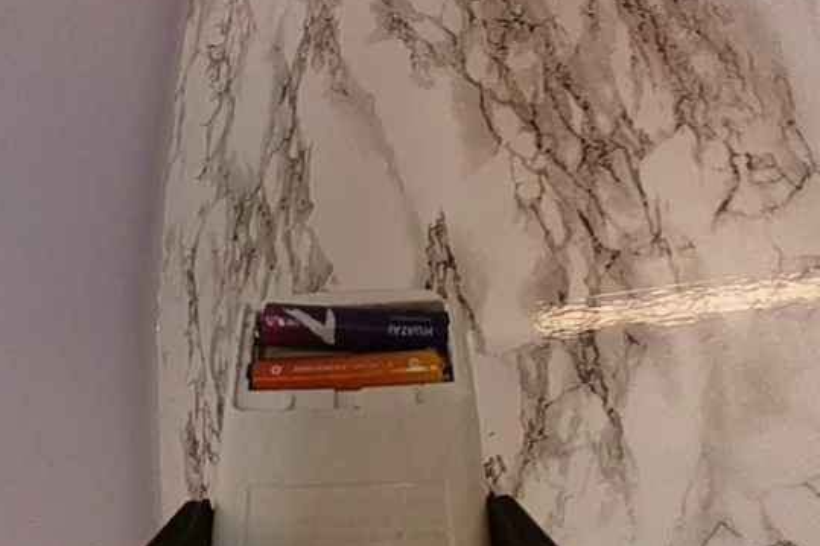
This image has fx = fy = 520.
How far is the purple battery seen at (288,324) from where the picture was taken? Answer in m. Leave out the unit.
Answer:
0.12
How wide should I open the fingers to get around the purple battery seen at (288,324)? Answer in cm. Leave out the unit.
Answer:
1
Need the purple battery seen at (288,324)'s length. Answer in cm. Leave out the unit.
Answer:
4
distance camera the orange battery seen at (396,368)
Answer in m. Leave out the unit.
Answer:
0.11
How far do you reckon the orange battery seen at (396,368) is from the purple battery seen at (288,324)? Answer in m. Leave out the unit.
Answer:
0.03
